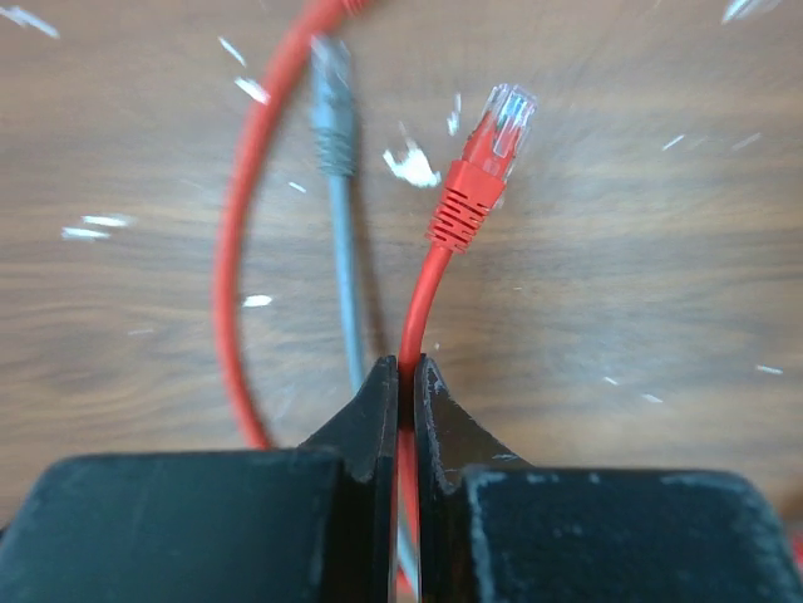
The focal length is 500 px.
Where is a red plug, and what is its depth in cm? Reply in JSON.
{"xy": [478, 175], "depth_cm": 12.4}
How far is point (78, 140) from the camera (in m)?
0.189
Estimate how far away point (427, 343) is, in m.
0.188
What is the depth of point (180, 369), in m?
0.203
